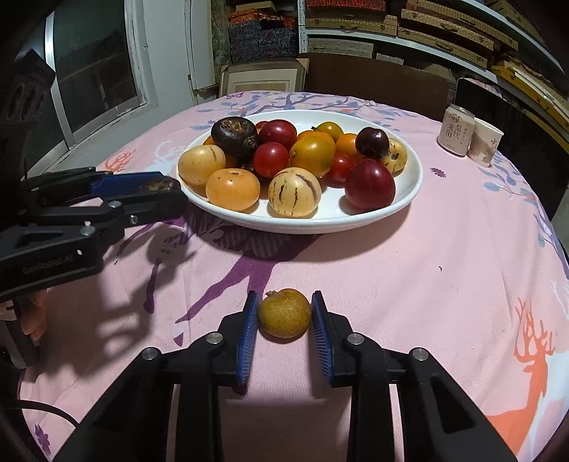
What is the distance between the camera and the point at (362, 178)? 0.151 meters
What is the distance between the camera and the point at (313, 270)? 0.148 meters
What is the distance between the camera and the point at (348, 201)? 0.183 meters
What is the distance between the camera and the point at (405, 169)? 0.195 meters
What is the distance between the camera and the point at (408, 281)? 0.137 meters
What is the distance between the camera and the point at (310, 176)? 0.158 meters
